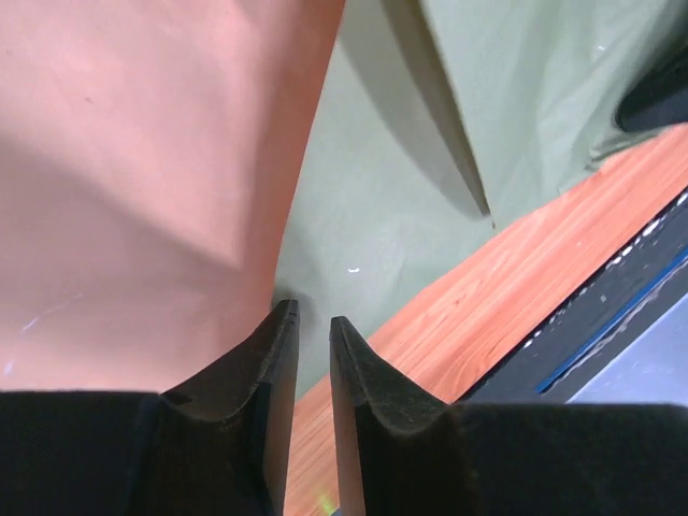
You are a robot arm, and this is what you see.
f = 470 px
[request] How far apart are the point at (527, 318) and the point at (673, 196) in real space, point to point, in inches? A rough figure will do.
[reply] 4
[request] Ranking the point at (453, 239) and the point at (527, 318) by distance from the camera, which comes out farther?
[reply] point at (527, 318)
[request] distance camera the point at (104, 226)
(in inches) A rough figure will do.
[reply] 5
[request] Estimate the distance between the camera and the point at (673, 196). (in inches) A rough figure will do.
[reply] 11
